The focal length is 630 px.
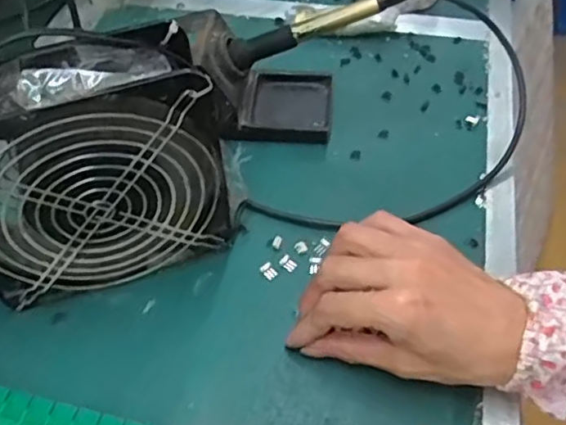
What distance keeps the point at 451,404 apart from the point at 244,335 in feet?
0.419

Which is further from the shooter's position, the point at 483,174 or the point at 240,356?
the point at 483,174

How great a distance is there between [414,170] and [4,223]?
0.287m

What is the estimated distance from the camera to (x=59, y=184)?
1.087ft

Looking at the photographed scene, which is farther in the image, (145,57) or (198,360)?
(198,360)

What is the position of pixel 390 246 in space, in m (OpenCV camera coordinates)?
(0.060, 0.019, 0.348)

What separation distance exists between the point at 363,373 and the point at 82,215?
18.4 centimetres

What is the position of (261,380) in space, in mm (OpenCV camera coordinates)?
(-13, 99, 371)

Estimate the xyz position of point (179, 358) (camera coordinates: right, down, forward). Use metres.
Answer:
(-0.063, 0.088, 0.381)

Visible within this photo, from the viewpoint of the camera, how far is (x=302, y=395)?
362 millimetres

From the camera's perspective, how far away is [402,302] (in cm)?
31.6

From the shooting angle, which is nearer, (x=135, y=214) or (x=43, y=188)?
(x=43, y=188)

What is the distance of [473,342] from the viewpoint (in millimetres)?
321

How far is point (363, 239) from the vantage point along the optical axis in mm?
354

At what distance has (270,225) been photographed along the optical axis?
43.7cm

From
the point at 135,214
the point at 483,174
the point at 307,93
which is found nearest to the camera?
the point at 135,214

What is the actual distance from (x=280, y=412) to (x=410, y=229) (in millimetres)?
127

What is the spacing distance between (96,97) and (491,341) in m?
0.234

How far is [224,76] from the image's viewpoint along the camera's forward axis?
0.460m

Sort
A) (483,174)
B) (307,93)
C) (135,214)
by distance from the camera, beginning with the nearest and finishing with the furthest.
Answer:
1. (135,214)
2. (483,174)
3. (307,93)

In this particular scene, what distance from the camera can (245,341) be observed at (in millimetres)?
385

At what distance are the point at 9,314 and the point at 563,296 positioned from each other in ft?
1.085

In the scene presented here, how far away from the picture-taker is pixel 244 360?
0.379 meters
